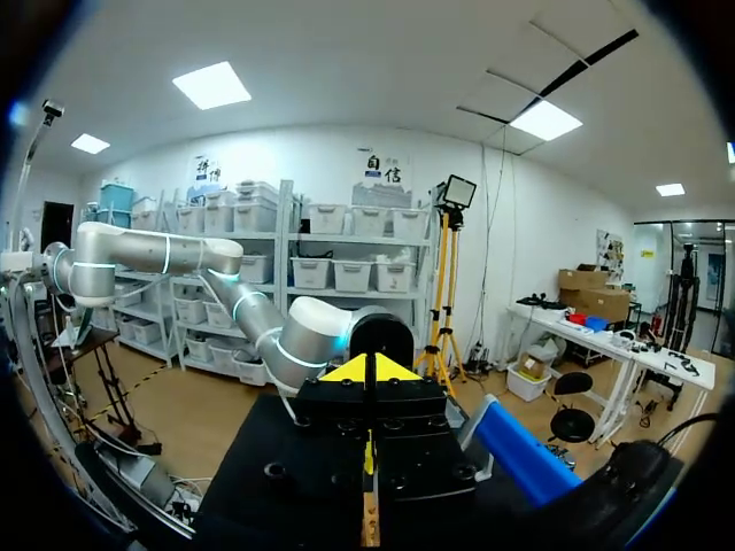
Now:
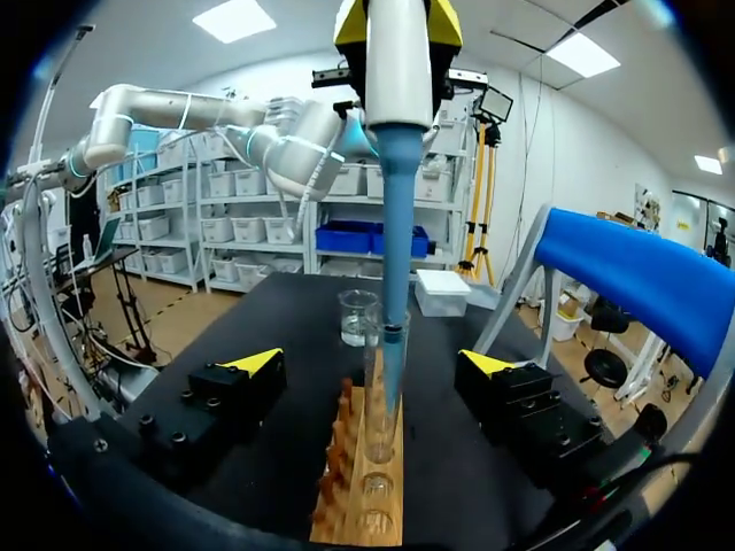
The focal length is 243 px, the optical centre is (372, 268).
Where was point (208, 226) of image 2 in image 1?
[181, 307]
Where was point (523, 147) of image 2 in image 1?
[485, 220]
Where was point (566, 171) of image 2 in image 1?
[527, 237]
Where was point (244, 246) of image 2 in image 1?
[216, 330]
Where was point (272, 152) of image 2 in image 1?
[265, 346]
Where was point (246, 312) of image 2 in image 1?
[250, 445]
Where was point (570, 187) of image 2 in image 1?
[531, 251]
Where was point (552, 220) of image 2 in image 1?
[490, 413]
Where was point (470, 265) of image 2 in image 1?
[436, 349]
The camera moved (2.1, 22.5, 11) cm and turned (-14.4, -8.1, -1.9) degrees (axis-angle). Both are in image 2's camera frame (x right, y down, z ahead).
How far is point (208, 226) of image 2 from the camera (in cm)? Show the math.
Match in image 1: (181, 307)
Lens distortion: too large to triangulate
Depth ~ 186.0 cm
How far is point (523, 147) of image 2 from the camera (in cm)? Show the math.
Match in image 1: (485, 220)
Lens distortion: too large to triangulate
Depth ~ 194.4 cm
